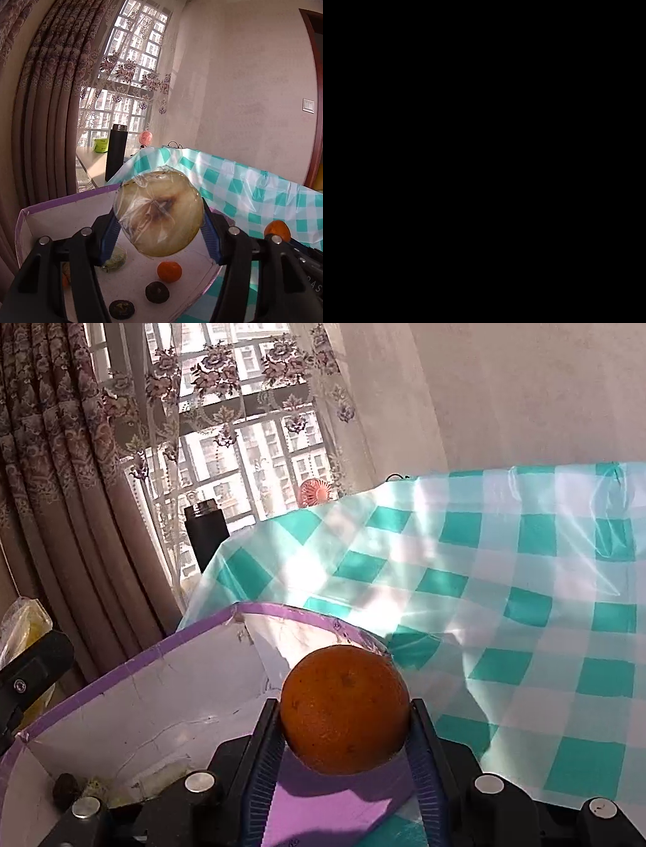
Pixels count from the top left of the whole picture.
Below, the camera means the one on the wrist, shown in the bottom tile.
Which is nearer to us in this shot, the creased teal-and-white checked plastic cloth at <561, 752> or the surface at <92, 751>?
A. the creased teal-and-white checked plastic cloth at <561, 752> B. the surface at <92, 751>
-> A.
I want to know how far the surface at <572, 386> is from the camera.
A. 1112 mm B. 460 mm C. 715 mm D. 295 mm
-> C.
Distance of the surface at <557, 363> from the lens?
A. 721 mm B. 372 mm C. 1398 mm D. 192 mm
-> A.
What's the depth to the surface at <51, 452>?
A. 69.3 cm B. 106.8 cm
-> A.
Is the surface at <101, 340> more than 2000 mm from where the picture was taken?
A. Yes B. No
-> B.
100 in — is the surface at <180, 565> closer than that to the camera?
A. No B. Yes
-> B.
